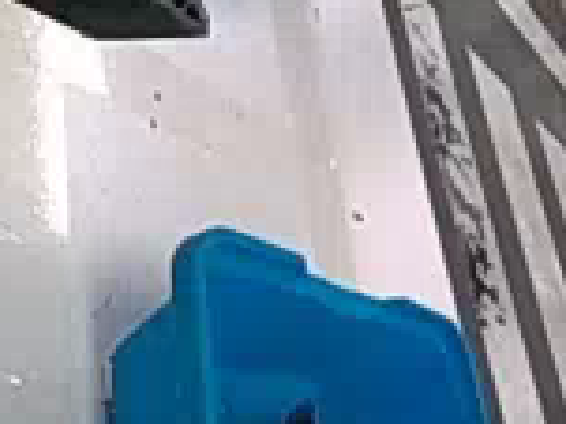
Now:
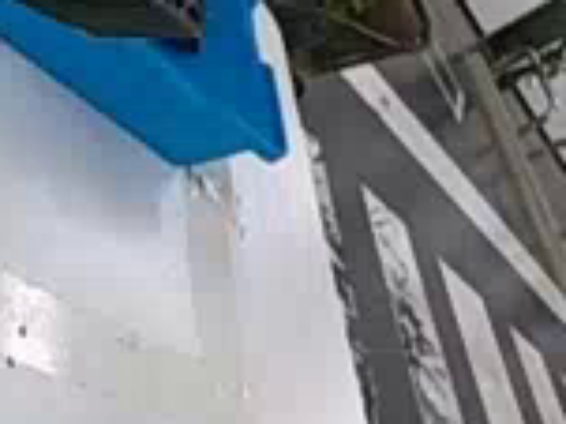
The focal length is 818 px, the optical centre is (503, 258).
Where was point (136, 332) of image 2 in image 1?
[242, 102]
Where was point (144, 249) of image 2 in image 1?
[239, 25]
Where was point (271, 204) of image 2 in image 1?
out of view
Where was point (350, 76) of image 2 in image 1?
out of view
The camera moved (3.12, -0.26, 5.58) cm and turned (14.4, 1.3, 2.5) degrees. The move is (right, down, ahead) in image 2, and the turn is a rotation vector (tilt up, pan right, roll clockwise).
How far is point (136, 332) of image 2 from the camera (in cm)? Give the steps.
In image 1: (242, 102)
Lens distortion: small
Corrected for the turn = (242, 102) rotated by (-14.4, -1.3, -2.5) degrees = (223, 321)
Parallax in x = 223 - 136 = 87 px
Pixels from centre = 223 - 503 = -280 px
Depth = (focal length × move right - pixels from centre × move ahead) / parallax = (818 × 3.12 - (-280) × 5.58) / 87 = (2552.16 - (-1562.4)) / 87 = 4114.56 / 87 = 47.3 cm
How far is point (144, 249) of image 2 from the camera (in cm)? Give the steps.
In image 1: (239, 25)
Lens distortion: small
Corrected for the turn = (239, 25) rotated by (-14.4, -1.3, -2.5) degrees = (223, 247)
Parallax in x = 223 - 144 = 79 px
Pixels from centre = 223 - 503 = -280 px
Depth = (focal length × move right - pixels from centre × move ahead) / parallax = (818 × 3.12 - (-280) × 5.58) / 79 = (2552.16 - (-1562.4)) / 79 = 4114.56 / 79 = 52.1 cm
